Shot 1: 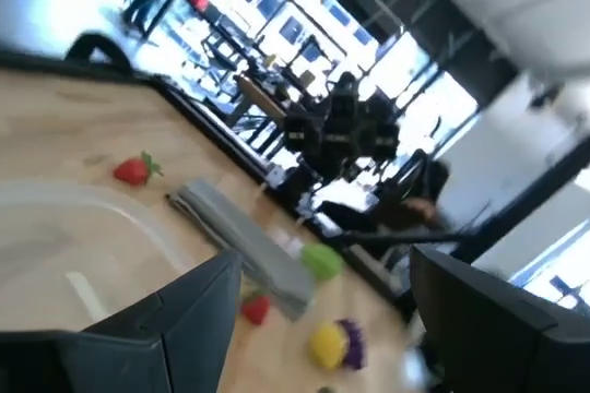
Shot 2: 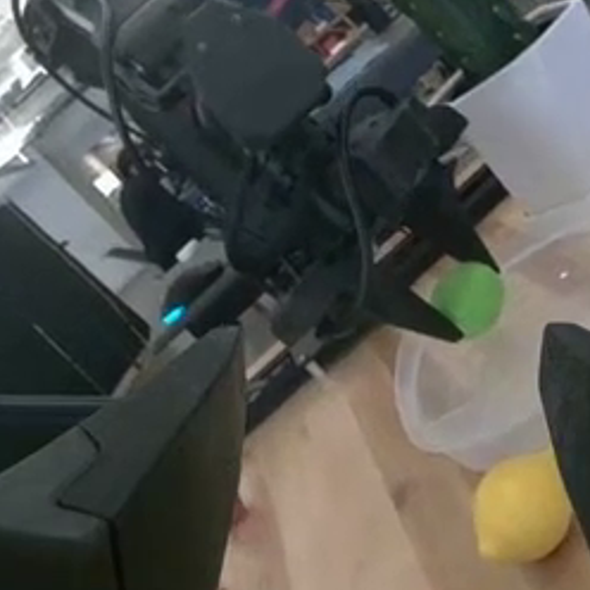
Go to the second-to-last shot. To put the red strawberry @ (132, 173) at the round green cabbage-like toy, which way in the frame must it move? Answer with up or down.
Down
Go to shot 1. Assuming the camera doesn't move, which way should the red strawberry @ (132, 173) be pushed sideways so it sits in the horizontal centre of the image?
Right
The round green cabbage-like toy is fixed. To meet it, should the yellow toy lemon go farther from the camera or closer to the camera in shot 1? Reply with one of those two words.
Farther
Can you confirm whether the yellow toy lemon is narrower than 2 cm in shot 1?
Nope
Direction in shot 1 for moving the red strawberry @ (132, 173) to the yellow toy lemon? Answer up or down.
Down
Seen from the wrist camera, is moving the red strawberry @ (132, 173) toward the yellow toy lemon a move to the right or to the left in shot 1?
Right
